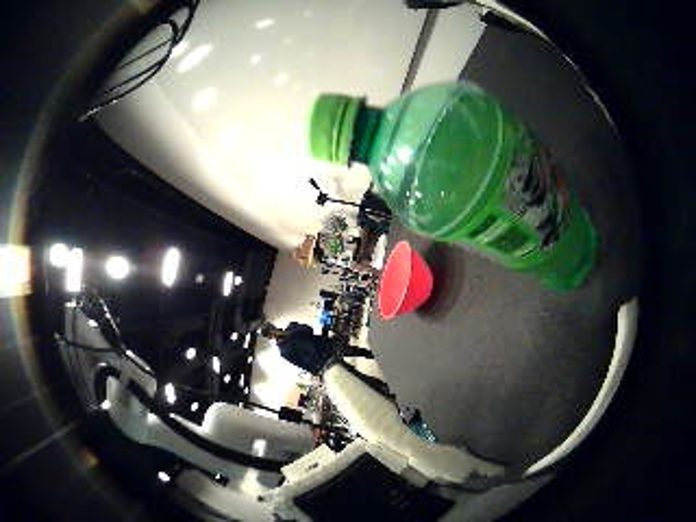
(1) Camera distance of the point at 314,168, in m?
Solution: 1.079 m.
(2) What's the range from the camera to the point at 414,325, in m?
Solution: It's roughly 0.357 m from the lens.
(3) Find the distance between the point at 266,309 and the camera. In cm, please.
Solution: About 575.9 cm from the camera.
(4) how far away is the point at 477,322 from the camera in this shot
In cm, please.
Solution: That's 18.0 cm.
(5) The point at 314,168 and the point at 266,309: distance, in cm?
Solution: Around 606.6 cm, point to point.
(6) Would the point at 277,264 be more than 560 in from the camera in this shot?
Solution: no
